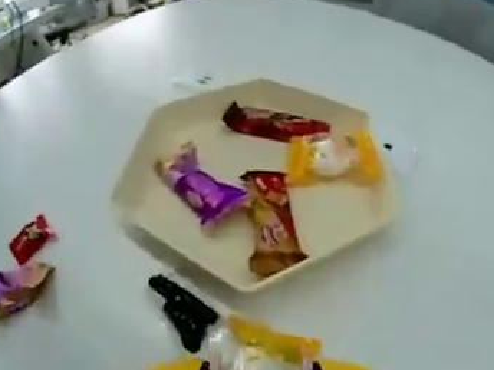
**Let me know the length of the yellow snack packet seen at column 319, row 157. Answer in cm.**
7.2

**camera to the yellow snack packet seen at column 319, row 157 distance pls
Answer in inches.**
8.8

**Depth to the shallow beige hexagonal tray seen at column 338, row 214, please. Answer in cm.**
21.1

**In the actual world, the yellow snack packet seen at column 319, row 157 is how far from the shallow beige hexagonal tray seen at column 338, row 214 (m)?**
0.047

